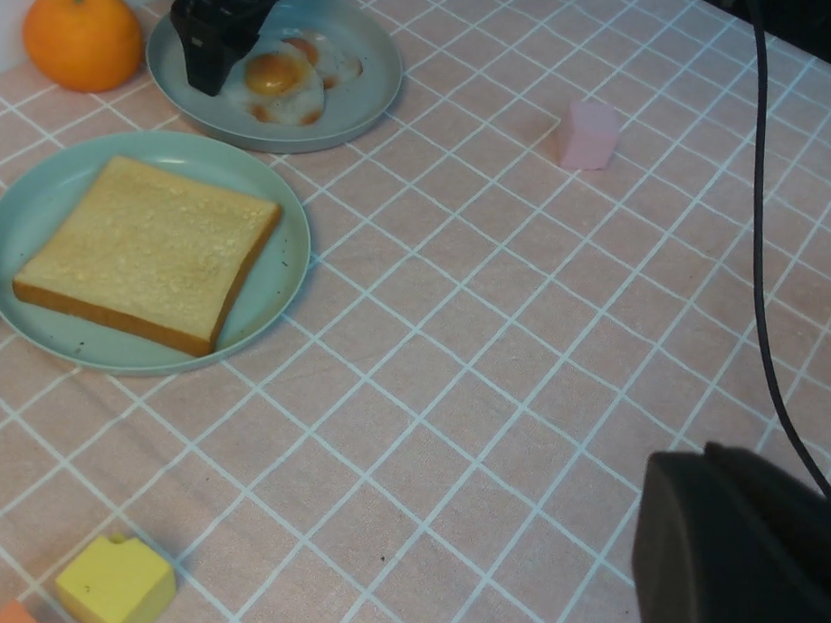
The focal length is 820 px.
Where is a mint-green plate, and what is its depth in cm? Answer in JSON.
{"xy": [37, 203], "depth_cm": 51.2}
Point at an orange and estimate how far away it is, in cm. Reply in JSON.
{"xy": [81, 26], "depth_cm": 55.2}
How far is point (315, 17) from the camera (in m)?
0.662
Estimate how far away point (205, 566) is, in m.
0.397
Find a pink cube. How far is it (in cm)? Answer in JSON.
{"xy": [587, 128], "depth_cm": 58.3}
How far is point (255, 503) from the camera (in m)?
0.419
